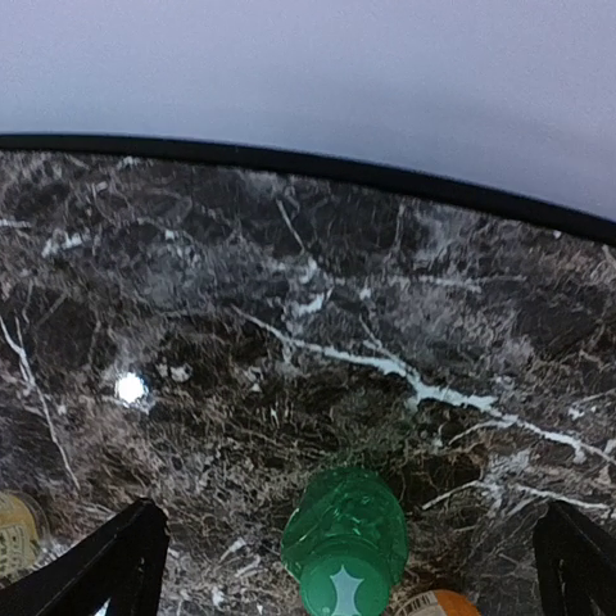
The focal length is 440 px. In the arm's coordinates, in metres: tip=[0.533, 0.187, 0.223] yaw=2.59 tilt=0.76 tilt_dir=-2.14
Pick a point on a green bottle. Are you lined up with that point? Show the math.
Green bottle: at (344, 548)
Where the gripper would land if lowered straight down: (351, 495)
Gap right in the picture ≈ -0.003 m
Gap up in the picture ≈ -0.015 m
Picture right, in the arm's axes = (cos(yaw), sin(yaw)) = (cos(2.59), sin(2.59)) = (-0.852, 0.524)
Picture up, in the arm's axes = (-sin(yaw), cos(yaw)) = (-0.524, -0.852)
Move = gap right · picture right + gap up · picture up = -0.003 · (-0.852, 0.524) + (-0.015) · (-0.524, -0.852) = (0.010, 0.011) m
New position = tip + move = (0.533, 0.187) + (0.010, 0.011) = (0.543, 0.198) m
Distance to move = √(0.010² + 0.011²) = 0.015 m
Lined up (within 0.02 m)? 0.015 < 0.02, so yes
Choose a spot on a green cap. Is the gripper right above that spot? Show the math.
Green cap: at (344, 580)
Where the gripper would land if lowered straight down: (351, 495)
Gap right in the picture ≈ -0.002 m
Gap up in the picture ≈ -0.025 m
Picture right, in the arm's axes = (cos(yaw), sin(yaw)) = (cos(2.59), sin(2.59)) = (-0.852, 0.524)
Picture up, in the arm's axes = (-sin(yaw), cos(yaw)) = (-0.524, -0.852)
Move = gap right · picture right + gap up · picture up = -0.002 · (-0.852, 0.524) + (-0.025) · (-0.524, -0.852) = (0.015, 0.020) m
New position = tip + move = (0.533, 0.187) + (0.015, 0.020) = (0.548, 0.207) m
Distance to move = √(0.015² + 0.020²) = 0.025 m
Lined up (within 0.02 m)? 0.025 ≥ 0.02, so no
